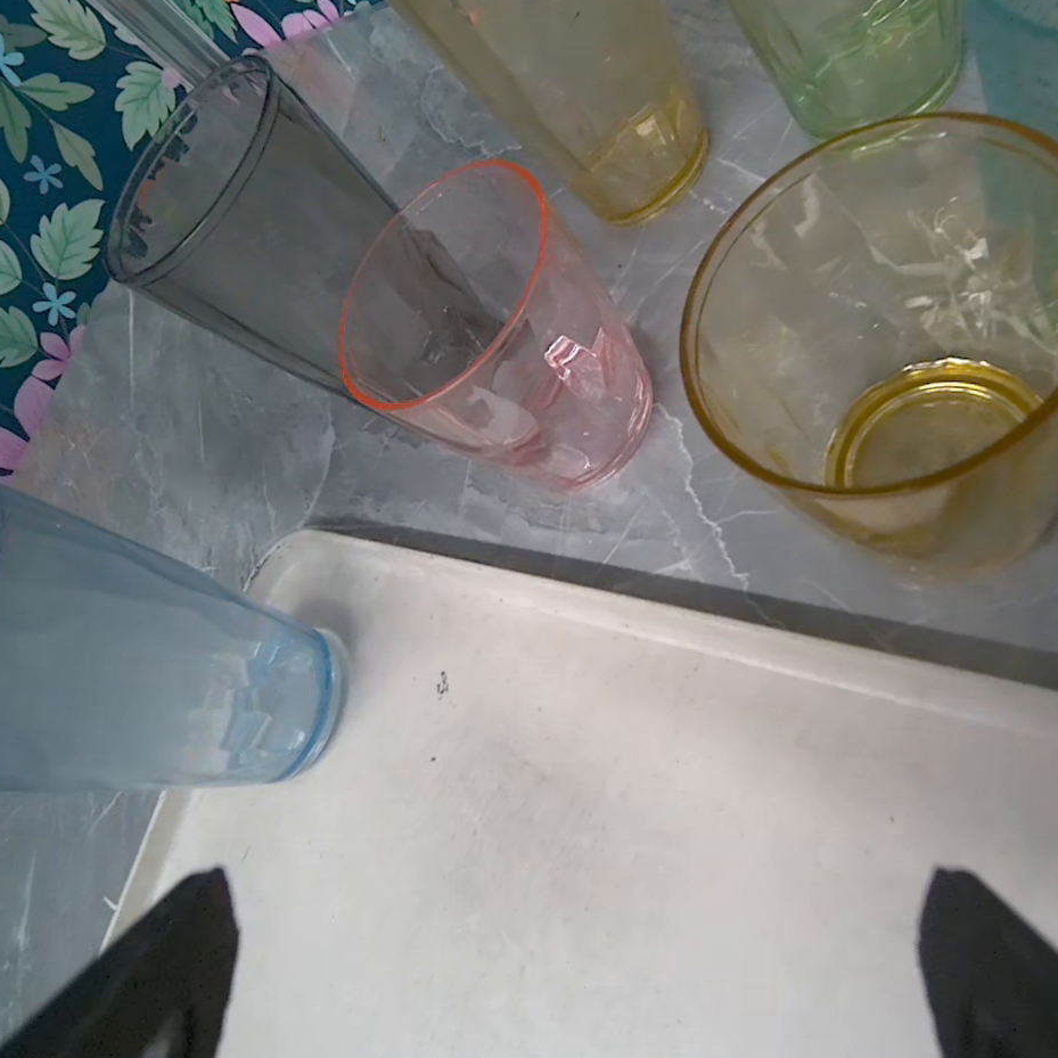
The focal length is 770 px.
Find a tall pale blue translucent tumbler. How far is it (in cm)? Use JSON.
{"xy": [99, 674], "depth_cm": 23.2}
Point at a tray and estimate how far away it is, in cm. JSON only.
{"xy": [576, 892], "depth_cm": 23.3}
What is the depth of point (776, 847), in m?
0.208
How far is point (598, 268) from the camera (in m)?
0.336
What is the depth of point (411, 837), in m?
0.273
